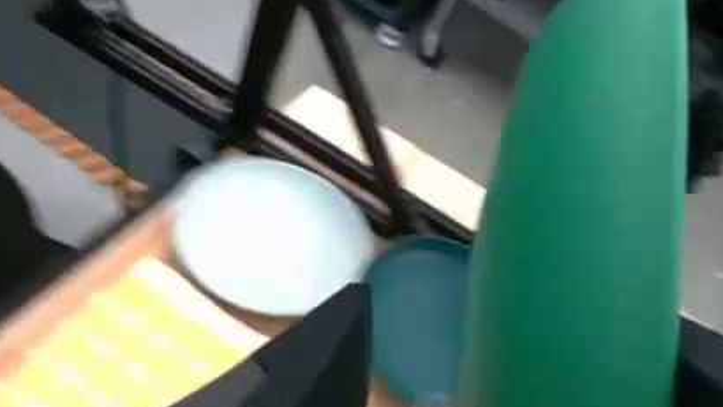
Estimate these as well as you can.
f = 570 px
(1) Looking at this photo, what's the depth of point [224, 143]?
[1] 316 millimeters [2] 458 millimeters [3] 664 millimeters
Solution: [3]
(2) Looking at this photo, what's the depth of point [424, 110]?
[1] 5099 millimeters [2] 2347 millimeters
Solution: [2]
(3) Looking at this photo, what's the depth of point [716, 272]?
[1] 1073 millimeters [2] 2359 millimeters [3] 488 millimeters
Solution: [2]
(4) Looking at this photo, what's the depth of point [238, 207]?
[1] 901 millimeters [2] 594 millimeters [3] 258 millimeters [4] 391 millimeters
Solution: [2]
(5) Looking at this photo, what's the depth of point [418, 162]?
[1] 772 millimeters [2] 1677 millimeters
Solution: [1]
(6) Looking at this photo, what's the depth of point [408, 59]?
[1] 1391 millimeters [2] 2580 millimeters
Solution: [2]
